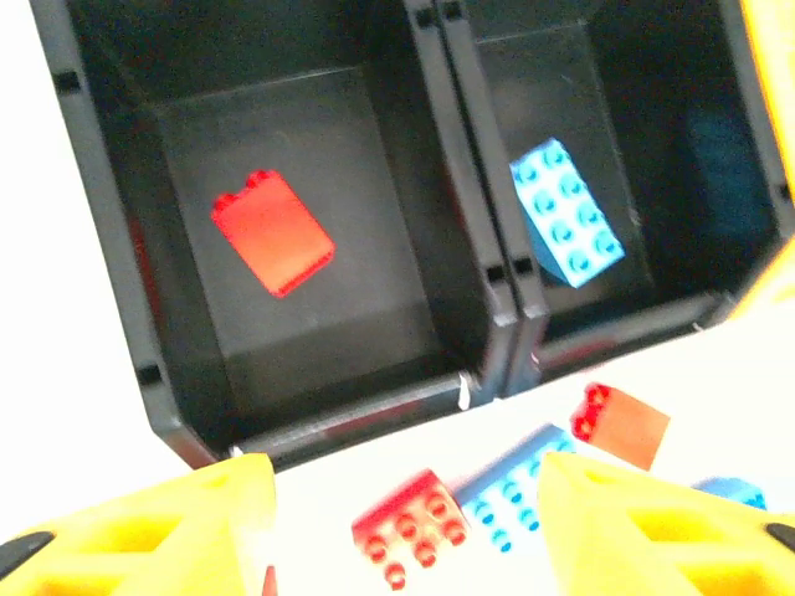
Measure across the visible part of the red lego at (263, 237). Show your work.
Physical size: about 3.2 cm
Opposite edges: (240, 256), (303, 206)
Size in the image = sqrt((303 - 240)^2 + (256 - 206)^2) = 80 px
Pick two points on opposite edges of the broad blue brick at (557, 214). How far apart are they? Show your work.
Physical size: about 6.5 cm
Opposite edges: (524, 157), (593, 276)
Size in the image = sqrt((593 - 524)^2 + (276 - 157)^2) = 138 px
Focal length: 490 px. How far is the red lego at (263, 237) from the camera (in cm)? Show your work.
Distance = focal length * physical size / size in the image = 490 * 3.2 / 80 = 19.6 cm
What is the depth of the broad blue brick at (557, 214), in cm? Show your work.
Distance = focal length * physical size / size in the image = 490 * 6.5 / 138 = 23.1 cm
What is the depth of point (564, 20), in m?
0.249
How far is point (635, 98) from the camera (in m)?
0.237
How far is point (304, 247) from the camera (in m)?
0.194
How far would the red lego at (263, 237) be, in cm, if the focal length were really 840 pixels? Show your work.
Distance = focal length * physical size / size in the image = 840 * 3.2 / 80 = 33.6 cm
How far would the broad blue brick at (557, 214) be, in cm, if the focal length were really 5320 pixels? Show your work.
Distance = focal length * physical size / size in the image = 5320 * 6.5 / 138 = 250.6 cm
